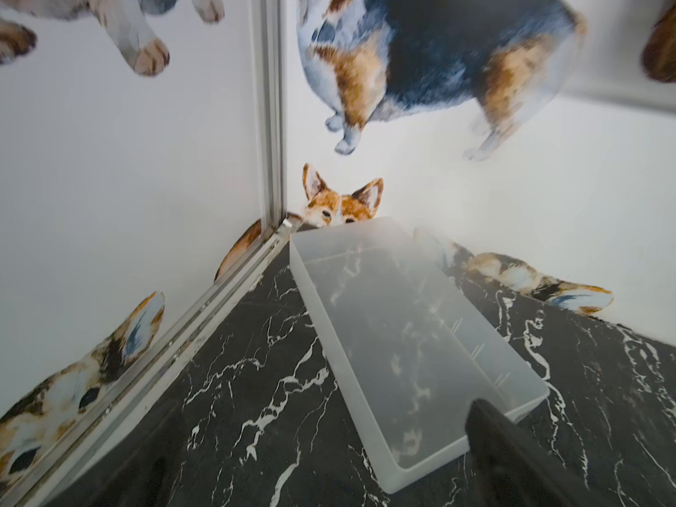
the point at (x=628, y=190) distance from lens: 36.7 cm
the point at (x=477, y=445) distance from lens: 9.3 cm
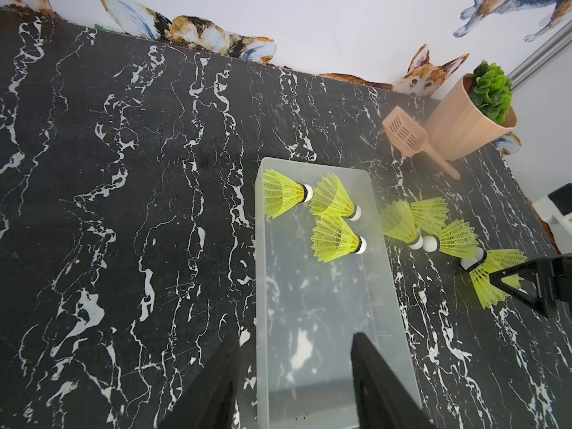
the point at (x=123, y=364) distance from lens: 25.2 cm
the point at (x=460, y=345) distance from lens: 36.3 cm
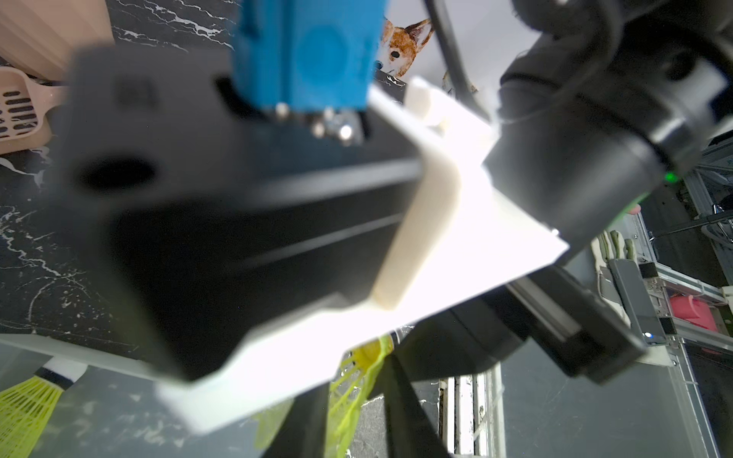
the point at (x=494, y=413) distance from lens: 34.8 cm
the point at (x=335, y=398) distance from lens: 10.4 cm
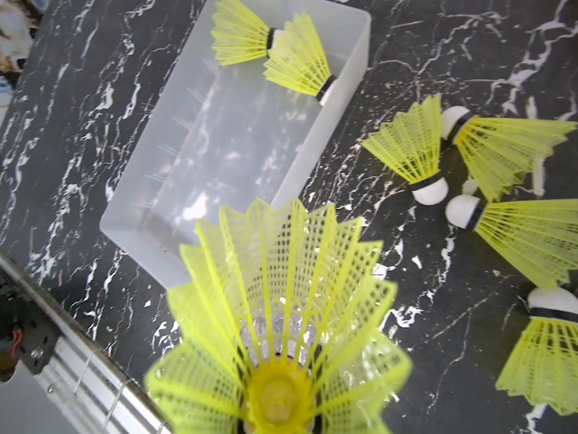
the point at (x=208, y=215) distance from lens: 29.2 cm
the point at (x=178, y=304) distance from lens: 6.1 cm
